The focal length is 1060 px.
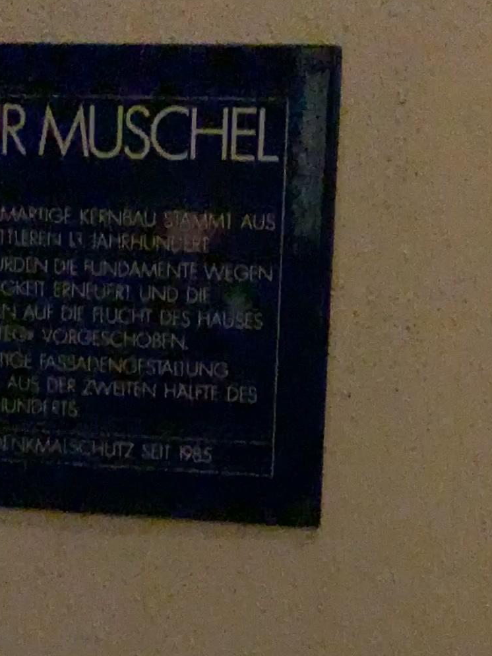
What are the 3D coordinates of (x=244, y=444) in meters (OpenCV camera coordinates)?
(0.00, 0.07, 0.63)

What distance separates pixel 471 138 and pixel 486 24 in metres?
0.06

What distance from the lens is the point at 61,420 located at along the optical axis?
65cm

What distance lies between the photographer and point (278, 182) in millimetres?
623

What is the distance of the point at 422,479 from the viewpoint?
24.0 inches

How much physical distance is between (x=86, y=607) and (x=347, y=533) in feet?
0.56

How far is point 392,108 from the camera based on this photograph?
2.01 ft

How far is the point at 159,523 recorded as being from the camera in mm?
639

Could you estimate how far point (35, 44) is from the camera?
0.66 metres

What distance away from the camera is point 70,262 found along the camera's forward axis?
25.5 inches

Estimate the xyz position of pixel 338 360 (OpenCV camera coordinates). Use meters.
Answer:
(0.05, 0.02, 0.62)

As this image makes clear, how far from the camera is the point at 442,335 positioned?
1.99 ft

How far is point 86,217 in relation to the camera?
2.11 ft

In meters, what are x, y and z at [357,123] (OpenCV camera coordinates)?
(0.06, -0.12, 0.62)
